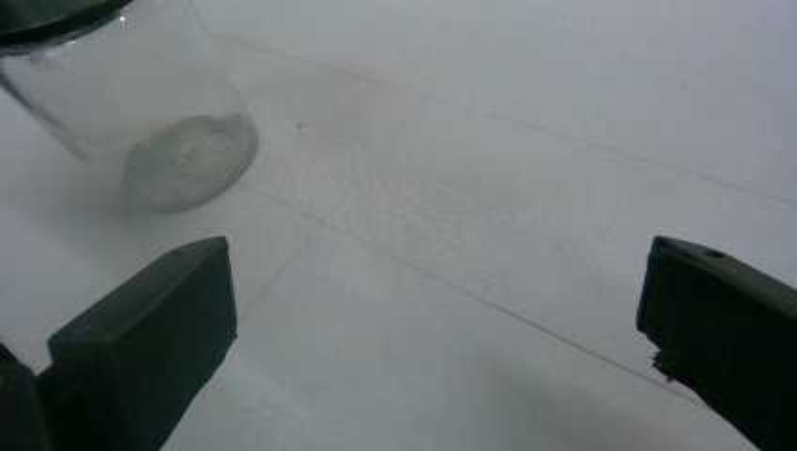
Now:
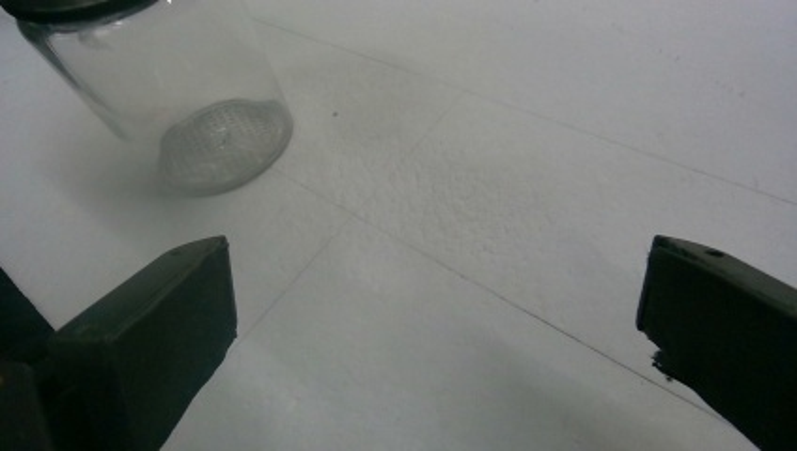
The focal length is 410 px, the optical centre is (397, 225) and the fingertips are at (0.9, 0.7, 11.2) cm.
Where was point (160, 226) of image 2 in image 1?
[126, 246]
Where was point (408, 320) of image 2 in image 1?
[379, 322]
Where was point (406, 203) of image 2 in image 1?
[373, 208]
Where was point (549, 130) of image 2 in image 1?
[508, 130]
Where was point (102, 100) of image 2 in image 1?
[59, 122]
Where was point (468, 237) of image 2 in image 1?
[434, 237]
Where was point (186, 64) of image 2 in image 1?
[144, 82]
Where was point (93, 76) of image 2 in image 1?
[47, 98]
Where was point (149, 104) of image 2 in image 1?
[109, 124]
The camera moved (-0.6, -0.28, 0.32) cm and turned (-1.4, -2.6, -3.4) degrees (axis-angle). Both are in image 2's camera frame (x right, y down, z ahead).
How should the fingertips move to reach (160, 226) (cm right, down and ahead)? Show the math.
Match in image 1: (126, 246)
Lens distortion: small
With the camera's turn undone = (126, 246) rotated by (1.4, 2.6, 3.4) degrees = (152, 220)
Shift in x = 152 - 160 = -8 px, too small to triangulate
Estimated depth ≈ 18.8 cm
Right of the camera = (x - centre x) * depth / focal length = (160 - 397) * 18.8 / 410 = -10.9 cm
Down from the camera = (y - centre y) * depth / focal length = (226 - 225) * 18.8 / 410 = 0.0 cm
From the fingertips = (right, down, depth) - fingertips = (-10.9, 0.0, 18.8) - (0.9, 0.7, 11.2) = (-11.8, -0.7, 7.6) cm
Would closing now pinch that exact spot? no
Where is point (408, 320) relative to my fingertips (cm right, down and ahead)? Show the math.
Match in image 1: (379, 322)
Lens distortion: small
With the camera's turn undone = (379, 322) rotated by (1.4, 2.6, 3.4) degrees = (392, 311)
Shift in x = 392 - 408 = -16 px
Pixels from centre = 392 - 397 = -5 px
Depth = (focal length * move right - pixels from centre * move ahead) / shift = (410 * (-0.6) - (-5) * 0.32) / (-16) = (-246 - (-1.6)) / (-16) = -244.4 / (-16) = 15.3 cm
Right of the camera = (x - centre x) * depth / focal length = (408 - 397) * 15.3 / 410 = 0.4 cm
Down from the camera = (y - centre y) * depth / focal length = (320 - 225) * 15.3 / 410 = 3.5 cm
From the fingertips = (right, down, depth) - fingertips = (0.4, 3.5, 15.3) - (0.9, 0.7, 11.2) = (-0.5, 2.8, 4.1) cm
Would closing now pinch that exact spot? no
